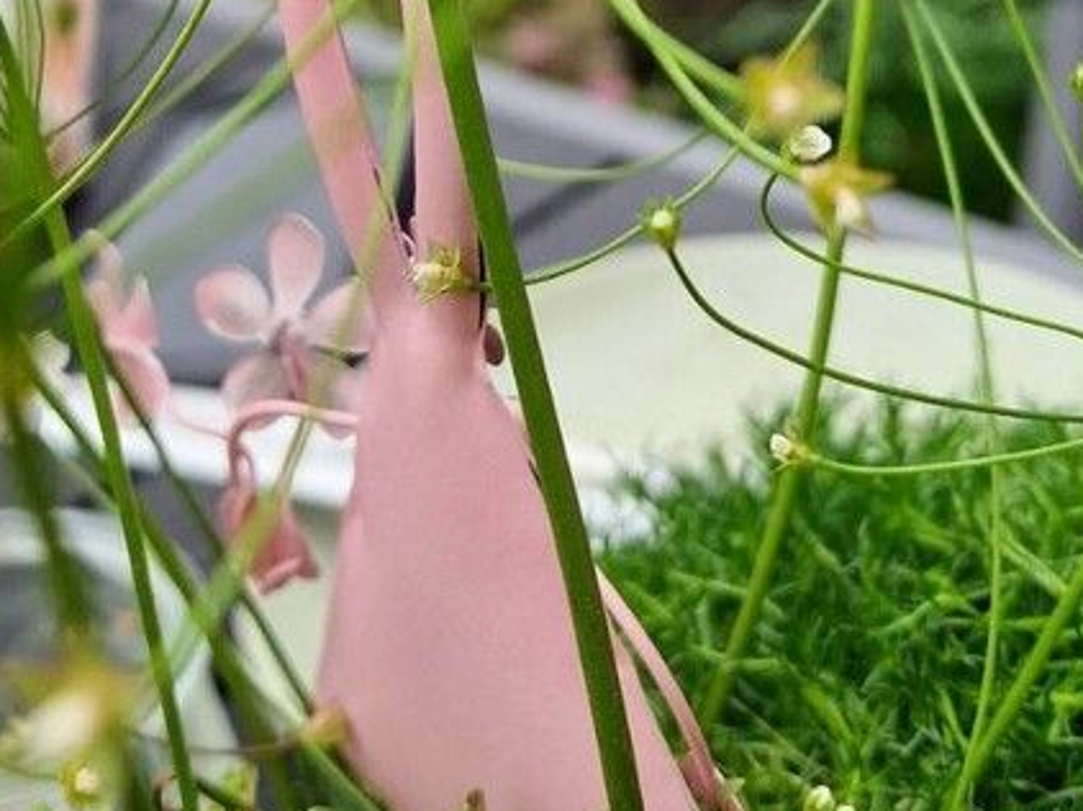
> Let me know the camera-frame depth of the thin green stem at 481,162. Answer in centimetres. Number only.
15.5
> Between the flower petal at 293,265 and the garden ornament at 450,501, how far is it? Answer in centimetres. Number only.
2.2
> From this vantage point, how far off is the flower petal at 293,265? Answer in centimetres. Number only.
19.2
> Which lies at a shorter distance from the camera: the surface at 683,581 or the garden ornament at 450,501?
garden ornament at 450,501
